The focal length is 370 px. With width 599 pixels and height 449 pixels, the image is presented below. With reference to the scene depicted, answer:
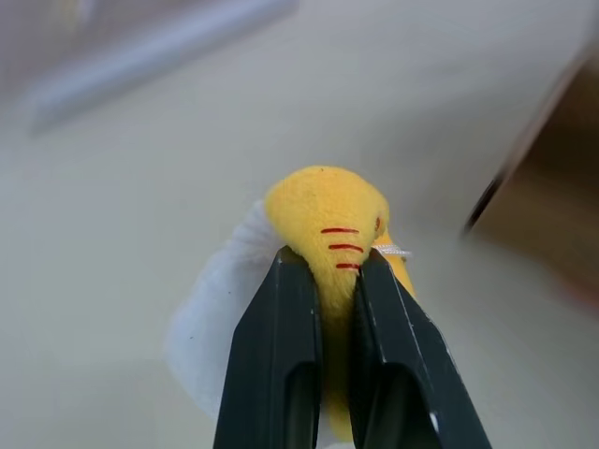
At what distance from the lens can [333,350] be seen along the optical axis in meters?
0.070

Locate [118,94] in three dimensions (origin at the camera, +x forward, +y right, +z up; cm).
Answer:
(32.2, -15.9, 11.6)

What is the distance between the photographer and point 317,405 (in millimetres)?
62

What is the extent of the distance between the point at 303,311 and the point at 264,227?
0.124 ft

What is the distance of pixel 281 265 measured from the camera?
0.072 meters

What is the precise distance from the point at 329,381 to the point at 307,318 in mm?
18

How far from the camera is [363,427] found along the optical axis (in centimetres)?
6.5

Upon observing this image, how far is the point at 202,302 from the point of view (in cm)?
11.1

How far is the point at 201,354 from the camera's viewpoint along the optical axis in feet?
0.357

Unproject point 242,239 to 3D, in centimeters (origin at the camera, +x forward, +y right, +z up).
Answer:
(10.5, -1.6, -0.4)

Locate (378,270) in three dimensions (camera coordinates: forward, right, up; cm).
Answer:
(7.2, 1.5, -0.9)

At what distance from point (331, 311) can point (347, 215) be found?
2.2 cm

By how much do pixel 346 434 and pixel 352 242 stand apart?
0.040 m

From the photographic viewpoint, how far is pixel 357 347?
2.58 inches

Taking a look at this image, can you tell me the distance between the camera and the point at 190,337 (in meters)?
0.110

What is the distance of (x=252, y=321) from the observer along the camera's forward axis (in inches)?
2.49
